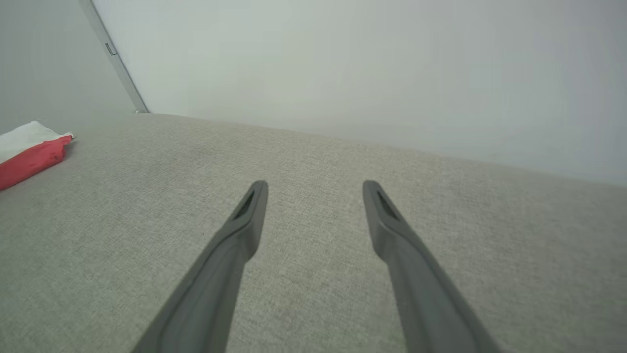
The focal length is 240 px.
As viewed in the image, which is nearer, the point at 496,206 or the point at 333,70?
the point at 496,206

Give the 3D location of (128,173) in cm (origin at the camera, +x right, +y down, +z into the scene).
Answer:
(-22.1, 0.0, 28.2)

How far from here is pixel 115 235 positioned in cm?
20.3

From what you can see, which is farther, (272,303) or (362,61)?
(362,61)

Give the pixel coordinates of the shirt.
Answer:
(29, 160)

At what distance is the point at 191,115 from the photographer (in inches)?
29.76

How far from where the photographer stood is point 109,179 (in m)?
0.277

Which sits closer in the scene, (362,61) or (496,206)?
(496,206)

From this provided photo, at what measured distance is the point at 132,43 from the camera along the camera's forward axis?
686mm

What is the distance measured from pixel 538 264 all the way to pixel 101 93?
1.055 m

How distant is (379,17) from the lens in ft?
1.231

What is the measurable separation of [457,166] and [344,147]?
0.129 m

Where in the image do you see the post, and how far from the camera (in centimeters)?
(115, 59), 74.2 centimeters

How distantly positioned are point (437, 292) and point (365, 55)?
0.432 meters

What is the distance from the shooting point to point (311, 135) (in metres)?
0.352

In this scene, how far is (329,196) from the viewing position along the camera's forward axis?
221mm

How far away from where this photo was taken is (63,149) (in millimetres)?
345

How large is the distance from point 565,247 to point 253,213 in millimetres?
220

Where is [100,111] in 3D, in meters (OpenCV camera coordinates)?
(-0.677, -0.200, 0.741)
